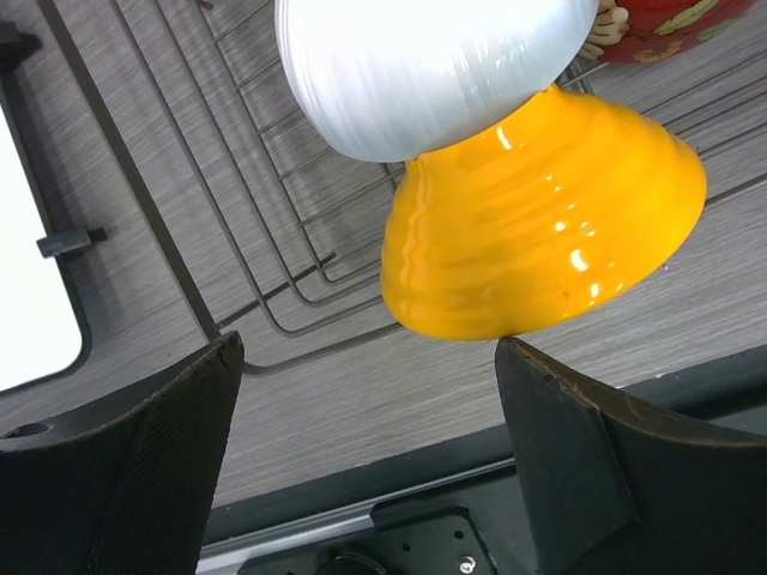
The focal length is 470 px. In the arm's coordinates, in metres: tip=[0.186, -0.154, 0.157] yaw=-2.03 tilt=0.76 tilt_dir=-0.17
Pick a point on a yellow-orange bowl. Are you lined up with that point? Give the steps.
Yellow-orange bowl: pixel (539, 228)
Going straight down, the gripper lands at: (393, 328)
Offset right in the image: about 0.049 m
Offset up in the image: about 0.039 m
Image right, in the arm's axes = (cos(yaw), sin(yaw)) = (cos(-2.03), sin(-2.03)) = (-0.443, -0.896)
Image up, in the arm's axes = (-sin(yaw), cos(yaw)) = (0.896, -0.443)
Move = offset right * image right + offset up * image up = 0.049 * (-0.443, -0.896) + 0.039 * (0.896, -0.443) = (0.013, -0.061) m
Target = tip + move = (0.186, -0.154) + (0.013, -0.061) = (0.199, -0.215) m
Distance to move = sqrt(0.013^2 + (-0.061)^2) = 0.062 m
Lined up (within 0.02 m)? 0.062 >= 0.02, so no
